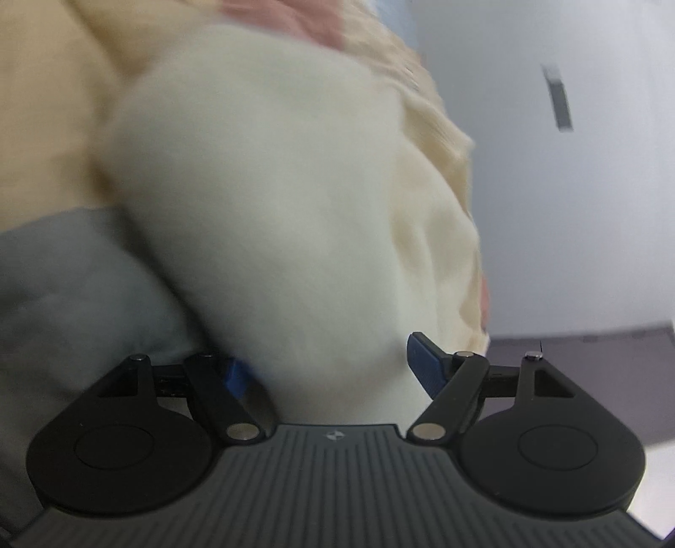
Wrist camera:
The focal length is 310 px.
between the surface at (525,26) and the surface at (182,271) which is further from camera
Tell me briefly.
My answer is the surface at (525,26).

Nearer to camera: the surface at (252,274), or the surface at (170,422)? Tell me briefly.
The surface at (170,422) is in front.

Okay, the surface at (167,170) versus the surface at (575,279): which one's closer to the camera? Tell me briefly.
The surface at (167,170) is the nearer one.

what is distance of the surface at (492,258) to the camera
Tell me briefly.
It's about 69.0 inches away.

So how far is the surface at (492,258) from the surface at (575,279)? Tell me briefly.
Close to 23.0 inches.

